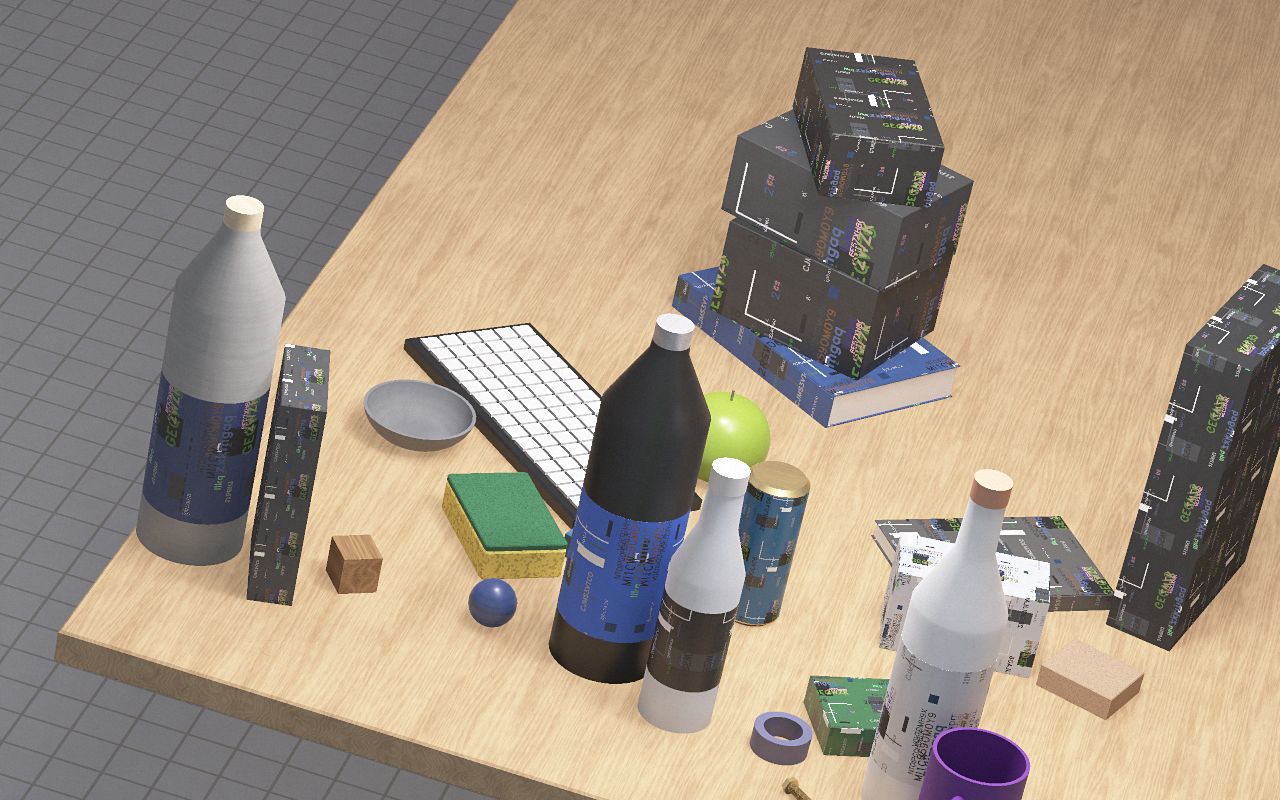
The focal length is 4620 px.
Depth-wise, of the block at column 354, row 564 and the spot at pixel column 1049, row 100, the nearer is the block at column 354, row 564.
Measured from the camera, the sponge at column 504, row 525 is 3.82 m away.
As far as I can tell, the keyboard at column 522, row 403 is 4.03 m from the camera.
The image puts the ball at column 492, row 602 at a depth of 3.72 m.
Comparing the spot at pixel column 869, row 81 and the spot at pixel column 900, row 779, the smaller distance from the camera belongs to the spot at pixel column 900, row 779.
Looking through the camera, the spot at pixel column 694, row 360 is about 4.19 m away.
